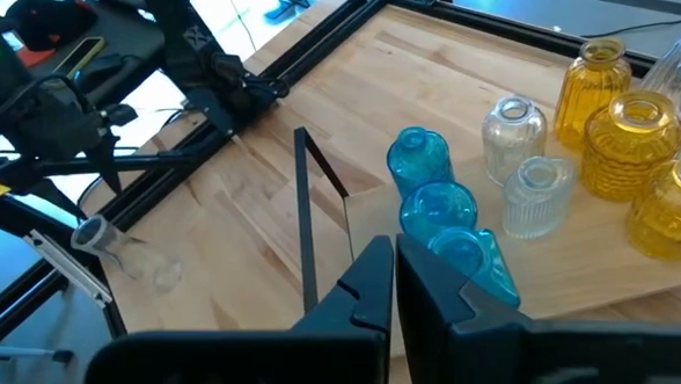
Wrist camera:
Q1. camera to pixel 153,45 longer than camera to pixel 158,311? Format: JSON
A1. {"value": true}

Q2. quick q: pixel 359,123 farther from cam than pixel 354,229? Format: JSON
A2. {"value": true}

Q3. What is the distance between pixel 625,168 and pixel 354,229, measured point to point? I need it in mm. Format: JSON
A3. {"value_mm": 276}

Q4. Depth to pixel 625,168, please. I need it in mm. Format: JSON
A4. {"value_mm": 313}

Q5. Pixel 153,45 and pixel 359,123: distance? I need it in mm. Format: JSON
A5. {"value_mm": 594}

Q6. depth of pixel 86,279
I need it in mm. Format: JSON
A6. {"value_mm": 590}

